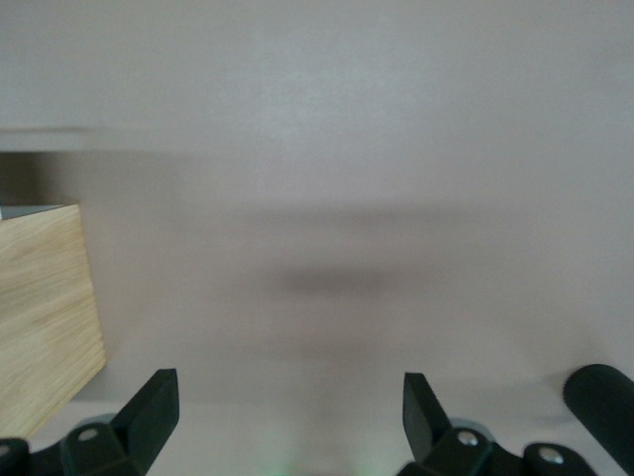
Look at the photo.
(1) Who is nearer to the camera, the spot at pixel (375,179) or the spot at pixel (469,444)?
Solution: The closer one is the spot at pixel (469,444).
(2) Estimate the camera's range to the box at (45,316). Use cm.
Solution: 47.9cm from the camera.
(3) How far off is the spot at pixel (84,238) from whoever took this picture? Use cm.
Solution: That's 55.7cm.
